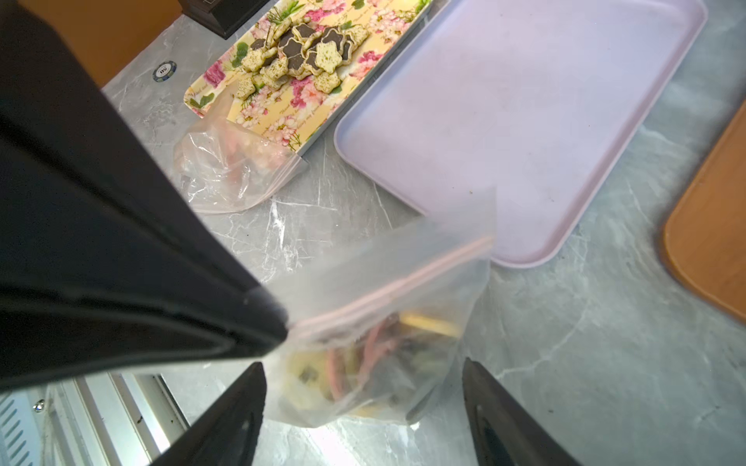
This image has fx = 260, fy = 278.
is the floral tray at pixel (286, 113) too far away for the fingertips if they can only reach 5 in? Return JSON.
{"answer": true}
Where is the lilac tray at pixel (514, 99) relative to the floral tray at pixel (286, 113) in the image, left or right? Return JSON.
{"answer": "right"}
